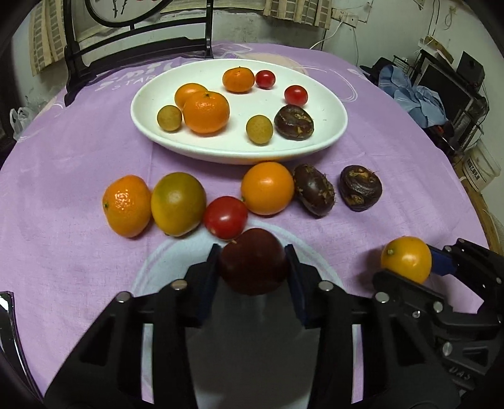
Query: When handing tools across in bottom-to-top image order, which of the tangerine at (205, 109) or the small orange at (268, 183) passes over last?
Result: The tangerine.
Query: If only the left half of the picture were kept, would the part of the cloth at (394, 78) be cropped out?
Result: Yes.
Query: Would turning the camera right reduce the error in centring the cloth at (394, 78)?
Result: Yes.
